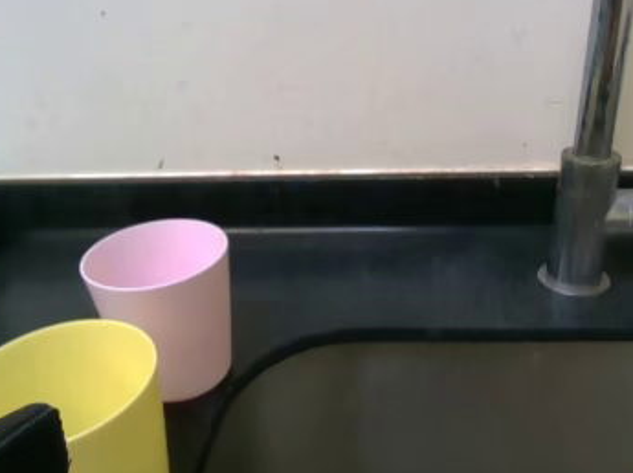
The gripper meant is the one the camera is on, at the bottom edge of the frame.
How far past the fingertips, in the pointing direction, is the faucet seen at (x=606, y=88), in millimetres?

287 mm

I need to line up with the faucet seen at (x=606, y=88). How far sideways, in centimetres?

right 14.3 cm

